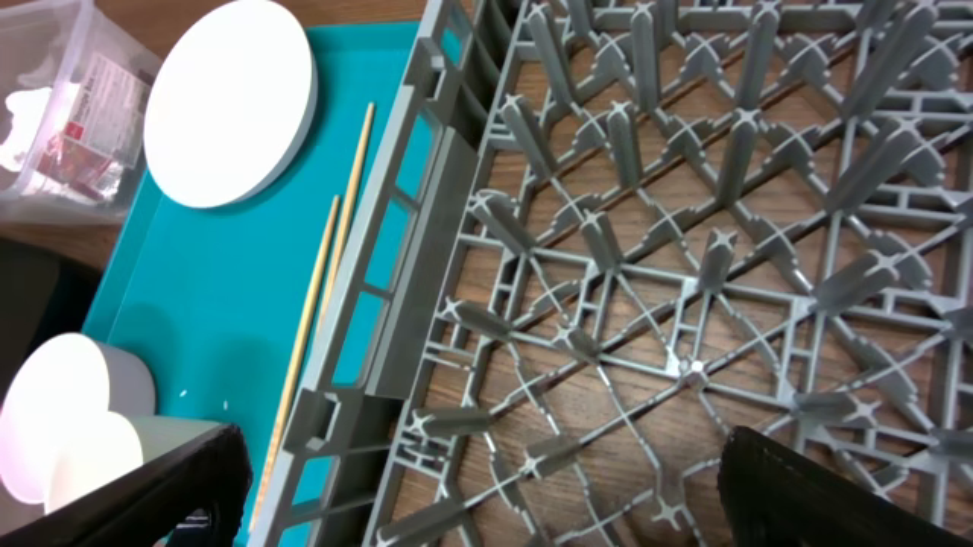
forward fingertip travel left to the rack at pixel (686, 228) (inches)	7.4
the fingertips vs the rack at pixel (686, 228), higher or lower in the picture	lower
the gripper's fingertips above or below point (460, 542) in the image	above
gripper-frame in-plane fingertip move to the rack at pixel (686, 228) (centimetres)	right by 11.2, then down by 2.1
